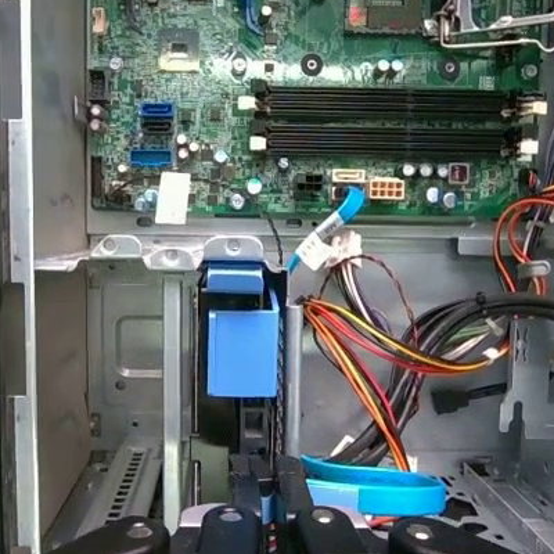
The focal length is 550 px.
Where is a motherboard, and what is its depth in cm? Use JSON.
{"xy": [274, 67], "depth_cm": 29.3}
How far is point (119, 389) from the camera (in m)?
0.320
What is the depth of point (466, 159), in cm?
29.6
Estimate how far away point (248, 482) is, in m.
0.143
